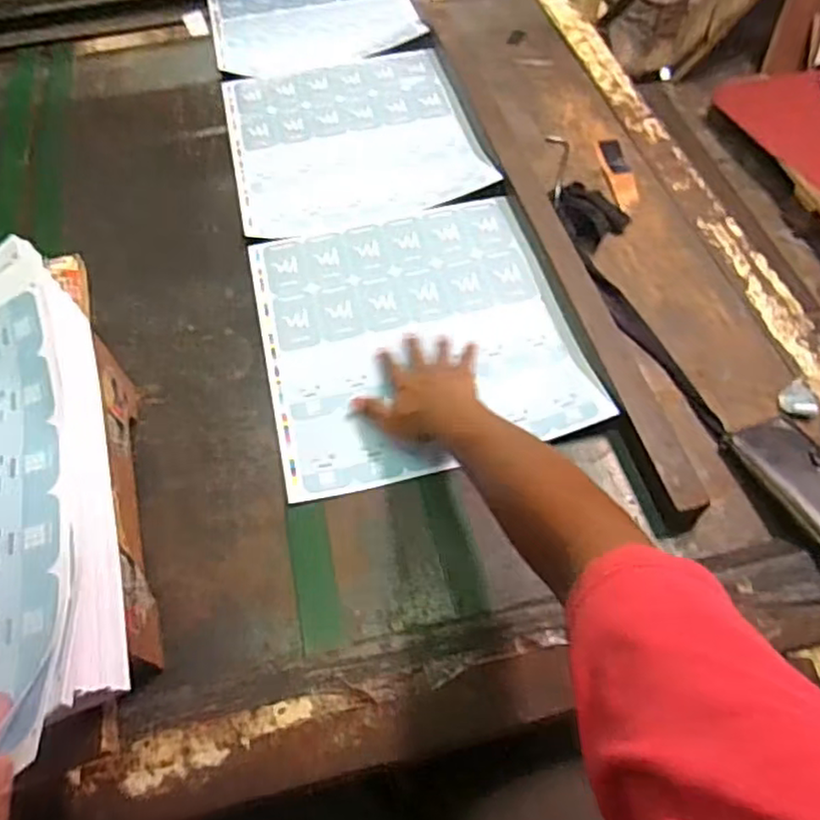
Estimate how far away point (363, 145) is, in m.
1.002
